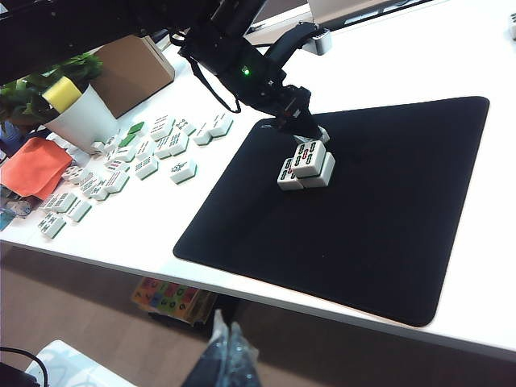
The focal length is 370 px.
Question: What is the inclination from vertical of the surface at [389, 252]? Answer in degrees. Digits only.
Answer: 89

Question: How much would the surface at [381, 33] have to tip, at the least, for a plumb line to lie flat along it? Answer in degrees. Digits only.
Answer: 90

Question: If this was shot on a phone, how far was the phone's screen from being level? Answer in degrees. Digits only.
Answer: 53

